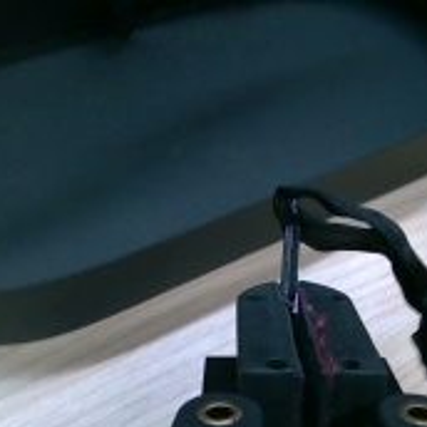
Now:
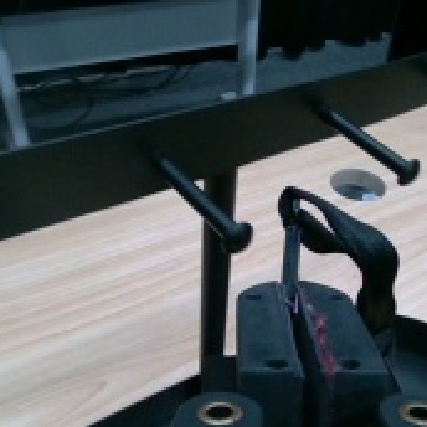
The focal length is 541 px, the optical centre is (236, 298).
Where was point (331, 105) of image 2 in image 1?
out of view
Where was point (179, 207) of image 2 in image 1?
out of view
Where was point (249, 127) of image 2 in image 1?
moved
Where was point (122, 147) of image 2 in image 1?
moved
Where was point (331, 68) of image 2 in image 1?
out of view
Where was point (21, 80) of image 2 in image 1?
out of view
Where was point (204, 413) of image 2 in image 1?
on the gripper
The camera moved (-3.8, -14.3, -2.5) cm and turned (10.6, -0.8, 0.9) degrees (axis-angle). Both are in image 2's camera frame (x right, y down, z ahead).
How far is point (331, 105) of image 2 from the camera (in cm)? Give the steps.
Match in image 1: out of view, so can't triangulate
Estimated depth ≈ 18.3 cm
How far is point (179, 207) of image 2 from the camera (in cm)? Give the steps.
Match in image 1: out of view, so can't triangulate
Estimated depth ≈ 44.0 cm
